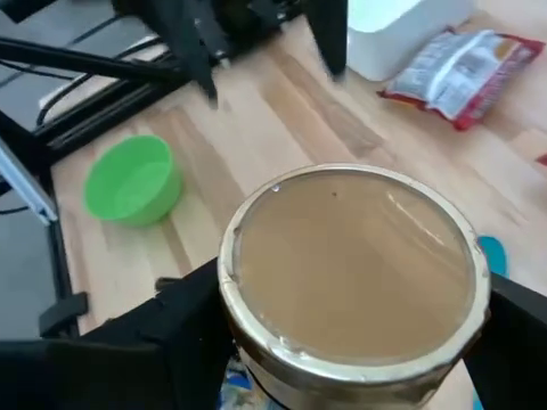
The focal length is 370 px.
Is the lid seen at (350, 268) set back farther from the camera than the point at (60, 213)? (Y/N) N
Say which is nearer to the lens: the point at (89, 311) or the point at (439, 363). point at (439, 363)
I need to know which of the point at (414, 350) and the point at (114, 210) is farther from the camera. point at (114, 210)
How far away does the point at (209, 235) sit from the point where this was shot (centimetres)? 43.4
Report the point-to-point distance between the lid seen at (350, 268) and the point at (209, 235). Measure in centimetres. 36.6
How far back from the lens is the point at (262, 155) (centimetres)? 46.7
